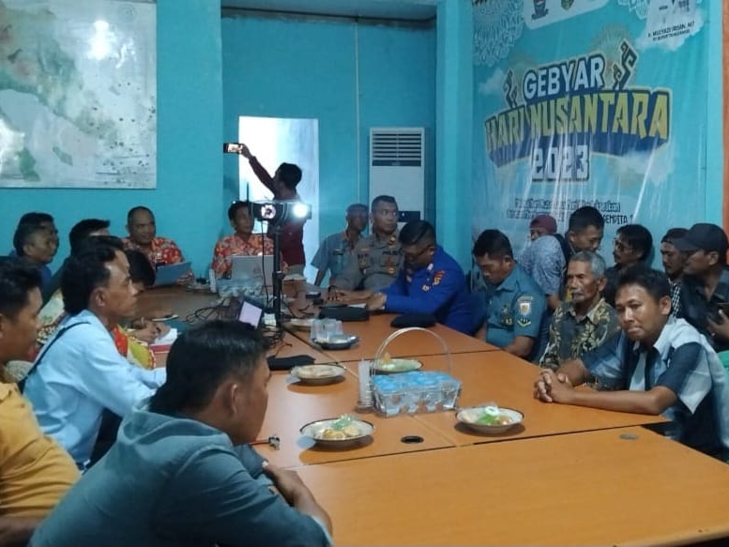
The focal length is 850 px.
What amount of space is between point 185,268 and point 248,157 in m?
1.67

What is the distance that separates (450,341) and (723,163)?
1.66 m

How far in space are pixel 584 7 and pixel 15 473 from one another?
464 centimetres

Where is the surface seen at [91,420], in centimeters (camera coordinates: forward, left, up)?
(252, 80, -43)

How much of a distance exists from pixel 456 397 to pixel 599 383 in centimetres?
65

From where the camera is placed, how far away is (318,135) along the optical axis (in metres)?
7.72

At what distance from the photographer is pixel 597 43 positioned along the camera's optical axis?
524cm

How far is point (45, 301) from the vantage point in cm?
378

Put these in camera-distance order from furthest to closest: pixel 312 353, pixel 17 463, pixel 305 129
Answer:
pixel 305 129
pixel 312 353
pixel 17 463

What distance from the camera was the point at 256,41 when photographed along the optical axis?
7492mm

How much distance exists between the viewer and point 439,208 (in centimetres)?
733

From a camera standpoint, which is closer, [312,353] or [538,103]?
[312,353]

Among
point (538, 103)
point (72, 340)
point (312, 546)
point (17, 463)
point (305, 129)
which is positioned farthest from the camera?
point (305, 129)

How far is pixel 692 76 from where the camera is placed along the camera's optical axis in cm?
439

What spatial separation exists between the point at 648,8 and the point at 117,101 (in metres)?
3.79

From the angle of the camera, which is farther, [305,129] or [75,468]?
[305,129]

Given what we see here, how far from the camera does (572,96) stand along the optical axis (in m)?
5.49

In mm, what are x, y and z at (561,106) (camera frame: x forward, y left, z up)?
(5621, -1320, 1119)

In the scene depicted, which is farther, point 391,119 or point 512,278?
point 391,119

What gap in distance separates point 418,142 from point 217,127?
73.9 inches

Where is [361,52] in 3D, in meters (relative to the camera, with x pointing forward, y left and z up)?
(7.79, 0.02, 2.04)

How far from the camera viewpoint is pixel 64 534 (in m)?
1.56

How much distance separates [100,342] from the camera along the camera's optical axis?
2506mm
